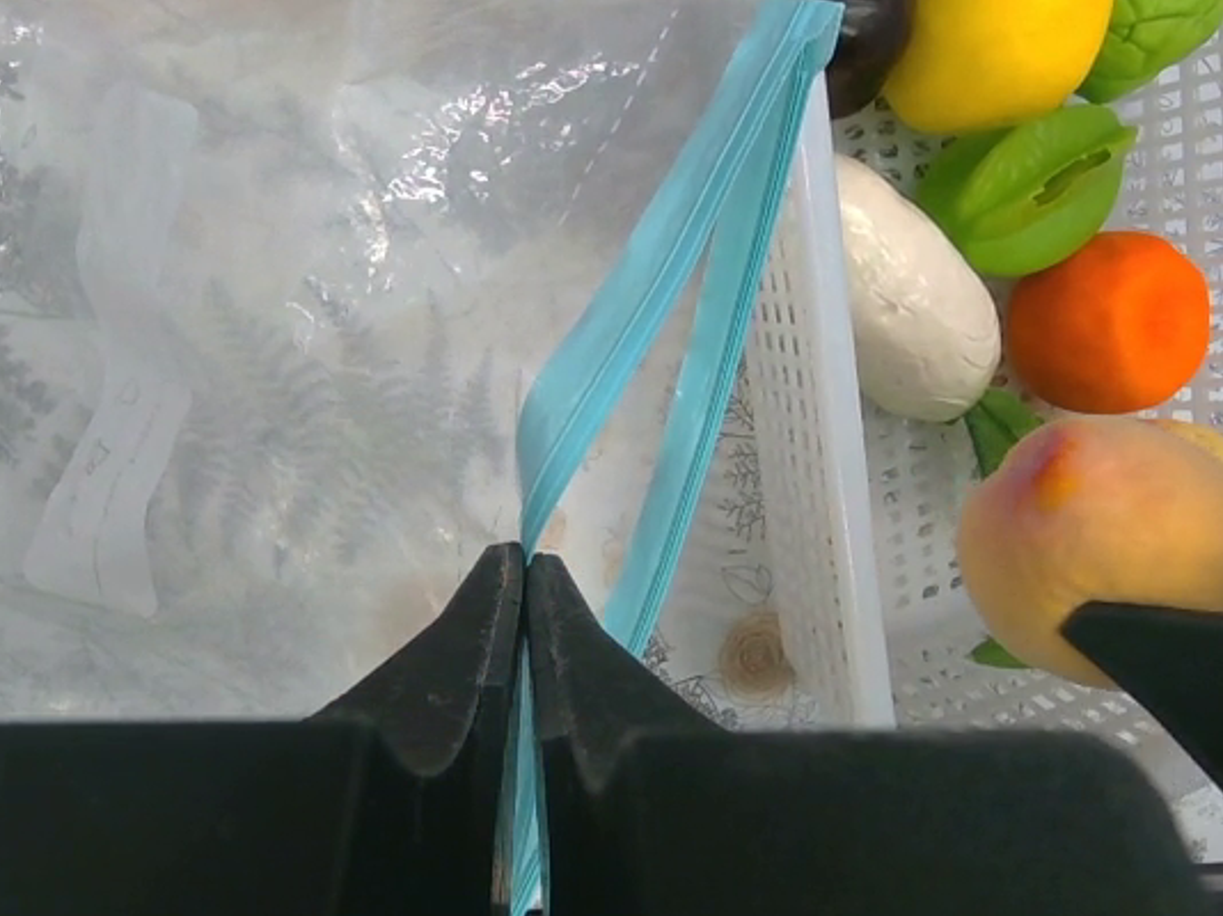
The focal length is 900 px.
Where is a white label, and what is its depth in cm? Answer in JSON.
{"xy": [88, 548], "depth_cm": 28.7}
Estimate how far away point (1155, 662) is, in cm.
22.8
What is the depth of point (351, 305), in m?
0.305
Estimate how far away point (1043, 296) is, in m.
0.358
